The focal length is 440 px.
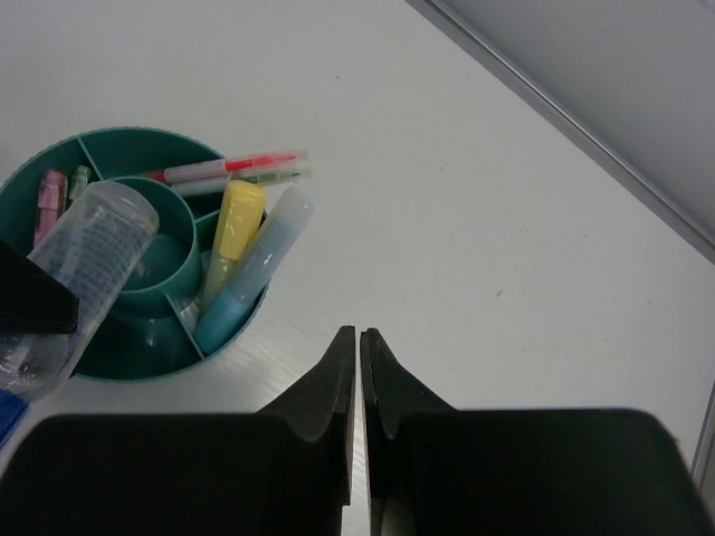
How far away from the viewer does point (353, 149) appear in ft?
1.34

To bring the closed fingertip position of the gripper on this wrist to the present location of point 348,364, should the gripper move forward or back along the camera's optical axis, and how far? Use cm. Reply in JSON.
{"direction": "back", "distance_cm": 4.1}

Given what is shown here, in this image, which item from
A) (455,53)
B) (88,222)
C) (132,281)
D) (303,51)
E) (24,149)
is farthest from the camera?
(455,53)

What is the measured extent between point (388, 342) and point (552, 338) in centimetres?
17.3

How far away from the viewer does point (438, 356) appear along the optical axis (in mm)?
386

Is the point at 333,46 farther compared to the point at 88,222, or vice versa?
the point at 333,46

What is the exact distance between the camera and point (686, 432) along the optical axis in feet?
1.49

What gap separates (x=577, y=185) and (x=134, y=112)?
447mm

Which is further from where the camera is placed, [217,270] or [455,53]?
[455,53]

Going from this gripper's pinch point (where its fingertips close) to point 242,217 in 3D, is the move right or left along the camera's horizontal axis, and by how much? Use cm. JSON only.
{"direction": "left", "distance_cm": 6.8}

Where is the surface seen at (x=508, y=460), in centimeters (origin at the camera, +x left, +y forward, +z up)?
(-1.0, 3.1, -1.4)

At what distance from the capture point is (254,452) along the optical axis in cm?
3.2

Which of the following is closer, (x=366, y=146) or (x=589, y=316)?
(x=366, y=146)

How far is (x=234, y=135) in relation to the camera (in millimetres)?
376

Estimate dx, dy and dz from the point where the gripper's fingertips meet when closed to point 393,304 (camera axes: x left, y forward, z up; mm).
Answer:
(-27, 236, -5)

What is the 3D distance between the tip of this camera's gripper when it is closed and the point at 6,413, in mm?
106

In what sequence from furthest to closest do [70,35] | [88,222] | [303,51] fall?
[303,51], [70,35], [88,222]

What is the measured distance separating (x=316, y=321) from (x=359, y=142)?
6.87 inches

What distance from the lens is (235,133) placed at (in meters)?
0.38

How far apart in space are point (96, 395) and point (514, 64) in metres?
0.55

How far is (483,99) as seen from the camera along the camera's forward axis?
0.48 metres

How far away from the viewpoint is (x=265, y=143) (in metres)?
0.38

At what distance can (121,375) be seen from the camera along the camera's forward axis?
261 mm

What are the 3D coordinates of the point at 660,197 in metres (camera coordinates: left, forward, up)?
(-0.377, 0.555, 0.098)

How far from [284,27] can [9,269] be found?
372 mm

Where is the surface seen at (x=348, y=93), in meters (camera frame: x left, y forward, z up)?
(0.017, 0.423, 0.174)

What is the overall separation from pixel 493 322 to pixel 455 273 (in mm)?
58
